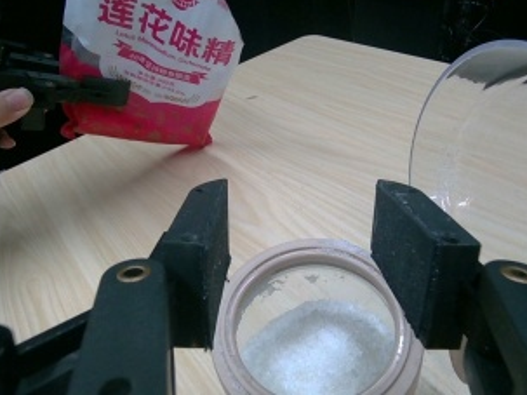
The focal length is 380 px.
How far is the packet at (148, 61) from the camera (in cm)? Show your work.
Actual span: about 14.9 cm
Edges: (60, 61), (237, 61)
Span in the image = 237 - 60 = 177 px
Depth = focal length * actual span / span in the image = 380 * 14.9 / 177 = 32.0 cm
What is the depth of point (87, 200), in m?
0.372
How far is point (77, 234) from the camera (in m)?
0.336
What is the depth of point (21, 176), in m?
0.423
